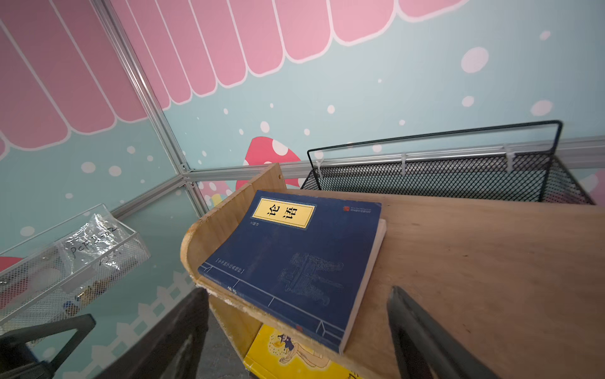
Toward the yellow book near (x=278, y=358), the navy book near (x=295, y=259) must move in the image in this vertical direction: down.
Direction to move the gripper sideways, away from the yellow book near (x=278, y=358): right.
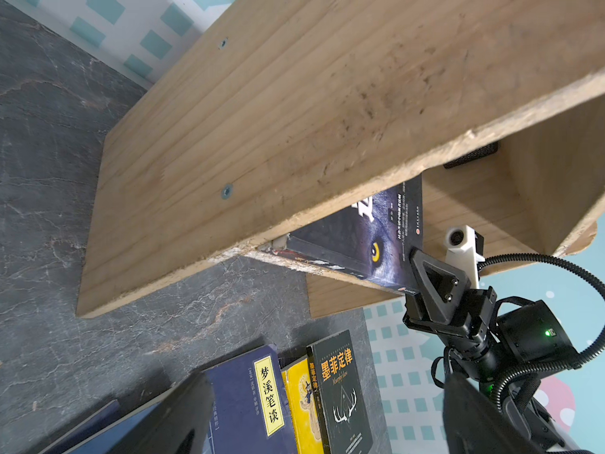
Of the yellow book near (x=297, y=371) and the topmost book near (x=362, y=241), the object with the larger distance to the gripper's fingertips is the yellow book.
